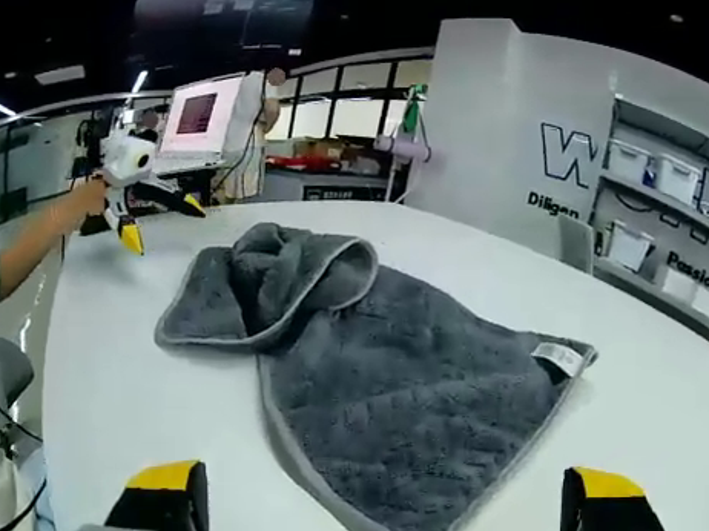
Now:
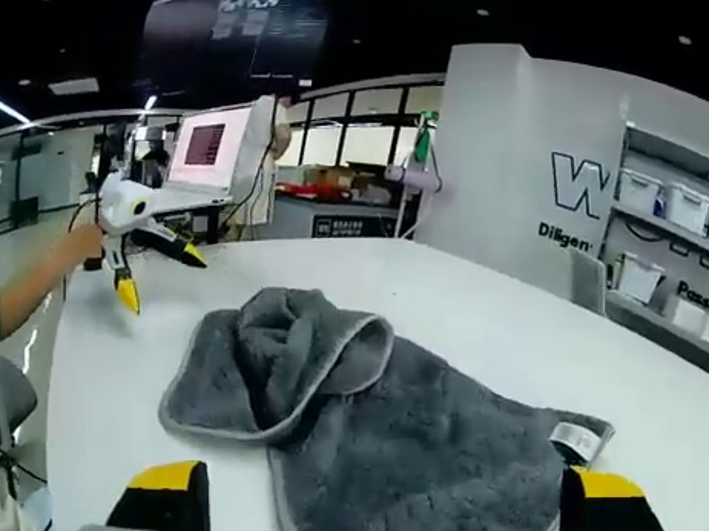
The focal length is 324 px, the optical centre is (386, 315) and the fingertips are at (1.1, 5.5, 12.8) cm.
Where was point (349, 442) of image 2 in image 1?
[335, 350]
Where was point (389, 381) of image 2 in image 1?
[373, 298]
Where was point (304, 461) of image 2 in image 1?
[292, 358]
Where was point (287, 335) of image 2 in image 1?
[278, 254]
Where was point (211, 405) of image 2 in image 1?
[204, 319]
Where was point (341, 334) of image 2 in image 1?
[328, 252]
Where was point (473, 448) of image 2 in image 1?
[456, 359]
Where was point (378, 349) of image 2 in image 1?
[363, 271]
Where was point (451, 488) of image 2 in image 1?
[435, 385]
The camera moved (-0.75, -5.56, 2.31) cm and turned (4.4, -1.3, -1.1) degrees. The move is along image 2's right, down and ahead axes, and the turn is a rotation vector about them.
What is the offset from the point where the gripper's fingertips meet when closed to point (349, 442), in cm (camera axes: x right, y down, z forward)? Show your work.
Same point in image 1: (335, 350)
Lens distortion: too large to triangulate
Estimated depth ≈ 24.6 cm
Right of the camera ≈ -3.0 cm
Down from the camera ≈ 10.3 cm
From the fingertips = (right, down, depth) - fingertips = (-3.0, 10.3, 24.6) - (1.1, 5.5, 12.8) = (-4.1, 4.8, 11.8) cm
Between the fingers? no
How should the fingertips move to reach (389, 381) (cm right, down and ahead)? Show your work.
Same point in image 1: (373, 298)
Lens distortion: small
Without the rotation = (373, 298) rotated by (-4.4, 1.3, 1.1) degrees = (380, 323)
Parallax in y = 323 - 381 = -58 px
Pixels from centre = 323 - 315 = 8 px
Depth = (focal length × move down - pixels from centre × move ahead) / parallax = (324 × (-5.56) - 8 × 2.31) / (-58) = (-1801.44 - 18.48) / (-58) = -1819.92 / (-58) = 31.4 cm
Right of the camera = (x - centre x) × depth / focal length = (389 - 386) × 31.4 / 324 = 0.3 cm
Down from the camera = (y - centre y) × depth / focal length = (381 - 315) × 31.4 / 324 = 6.4 cm
From the fingertips = (right, down, depth) - fingertips = (0.3, 6.4, 31.4) - (1.1, 5.5, 12.8) = (-0.8, 0.9, 18.6) cm
Between the fingers? no
